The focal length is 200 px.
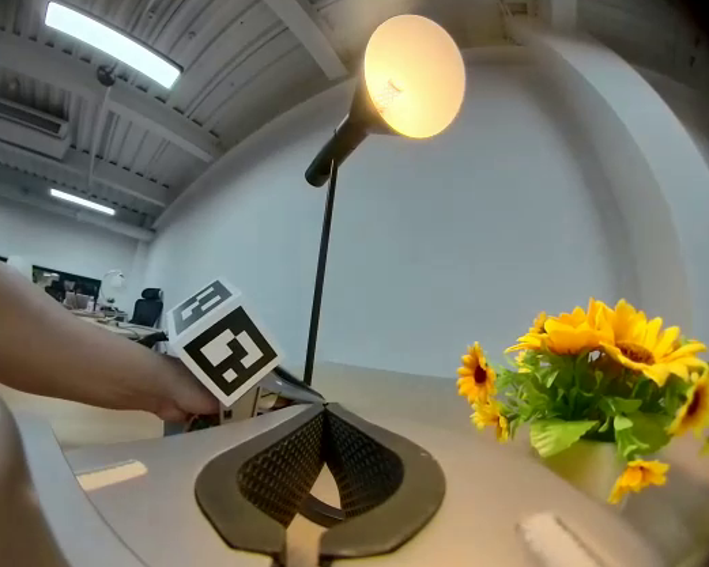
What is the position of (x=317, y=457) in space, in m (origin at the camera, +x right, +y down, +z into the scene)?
(-0.016, 0.086, 0.080)

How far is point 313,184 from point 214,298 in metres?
0.335

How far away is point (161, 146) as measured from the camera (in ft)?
6.403

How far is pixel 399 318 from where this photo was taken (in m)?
0.870

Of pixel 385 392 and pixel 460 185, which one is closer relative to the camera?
pixel 385 392

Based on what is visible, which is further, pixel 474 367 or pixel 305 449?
pixel 474 367

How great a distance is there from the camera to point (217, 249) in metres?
1.686

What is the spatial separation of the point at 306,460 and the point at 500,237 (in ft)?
3.243

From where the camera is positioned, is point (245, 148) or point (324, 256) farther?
point (245, 148)

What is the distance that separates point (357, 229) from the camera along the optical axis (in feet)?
3.489

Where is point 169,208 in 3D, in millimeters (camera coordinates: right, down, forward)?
(-3307, -1484, 2796)

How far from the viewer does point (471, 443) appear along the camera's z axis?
0.216 metres

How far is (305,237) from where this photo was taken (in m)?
1.219

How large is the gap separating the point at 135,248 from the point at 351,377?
584.4 cm

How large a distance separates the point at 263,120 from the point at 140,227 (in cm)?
407.3

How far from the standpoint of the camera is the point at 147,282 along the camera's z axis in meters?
2.776

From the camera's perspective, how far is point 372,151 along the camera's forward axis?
115.3 cm

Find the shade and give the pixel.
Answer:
[413, 59]
